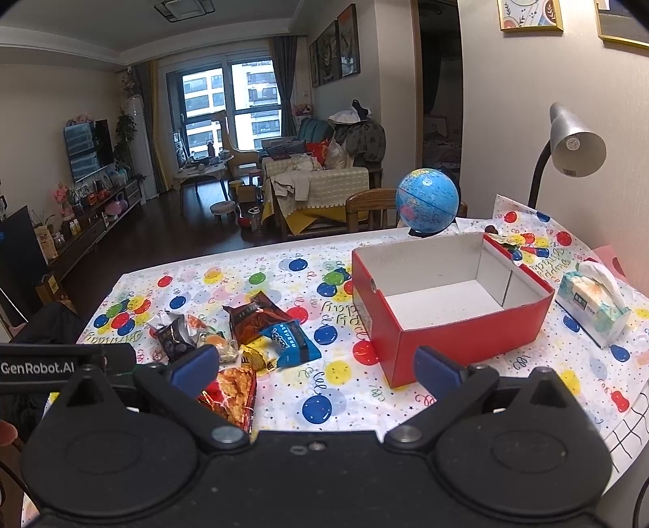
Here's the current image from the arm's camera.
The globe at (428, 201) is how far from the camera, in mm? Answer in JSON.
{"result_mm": 554}
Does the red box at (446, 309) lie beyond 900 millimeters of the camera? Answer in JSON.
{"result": false}
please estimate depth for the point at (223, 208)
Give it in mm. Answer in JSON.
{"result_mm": 2937}
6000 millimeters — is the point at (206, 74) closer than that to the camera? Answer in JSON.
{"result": true}
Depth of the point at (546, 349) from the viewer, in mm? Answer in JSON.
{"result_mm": 396}
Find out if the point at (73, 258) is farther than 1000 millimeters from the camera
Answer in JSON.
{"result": true}
